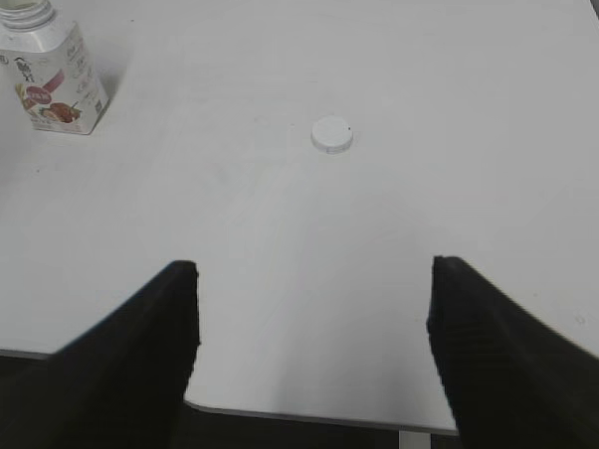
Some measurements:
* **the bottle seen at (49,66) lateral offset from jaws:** 8.3 in left
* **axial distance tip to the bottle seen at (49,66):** 12.4 in
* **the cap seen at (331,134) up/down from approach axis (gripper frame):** 2.7 in down
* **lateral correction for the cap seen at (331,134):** 0.8 in right
